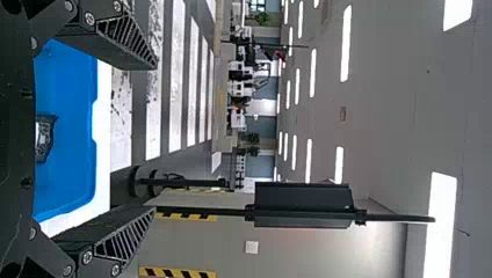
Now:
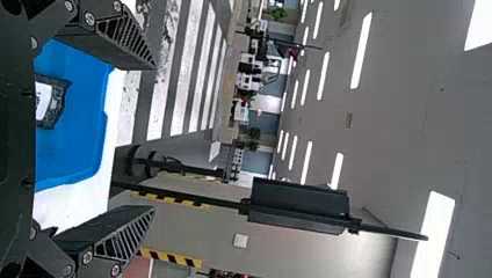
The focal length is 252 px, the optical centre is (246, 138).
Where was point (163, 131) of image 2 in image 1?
[161, 149]
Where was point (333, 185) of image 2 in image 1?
[337, 180]
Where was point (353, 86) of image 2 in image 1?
[343, 79]
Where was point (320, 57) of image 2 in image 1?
[308, 55]
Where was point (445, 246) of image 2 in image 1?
[453, 226]
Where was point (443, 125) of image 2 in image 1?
[434, 106]
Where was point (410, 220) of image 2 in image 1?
[415, 204]
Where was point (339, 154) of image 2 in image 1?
[339, 148]
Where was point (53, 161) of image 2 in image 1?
[49, 193]
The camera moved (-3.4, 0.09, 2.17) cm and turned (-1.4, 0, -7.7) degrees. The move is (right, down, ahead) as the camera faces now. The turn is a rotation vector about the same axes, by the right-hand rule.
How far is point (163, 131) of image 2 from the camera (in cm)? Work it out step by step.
Same point in image 1: (161, 149)
Lens distortion: small
Corrected for the turn = (161, 149) rotated by (1.4, 0, 7.7) degrees = (161, 131)
Disparity in x = 161 - 163 = -2 px, too small to triangulate
Depth by eye ≈ 308.6 cm
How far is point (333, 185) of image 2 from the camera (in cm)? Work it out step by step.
Same point in image 1: (337, 180)
Lens distortion: small
Corrected for the turn = (337, 180) rotated by (1.4, 0, 7.7) degrees = (331, 185)
Disparity in x = 331 - 333 = -2 px, too small to triangulate
Depth by eye ≈ 449.8 cm
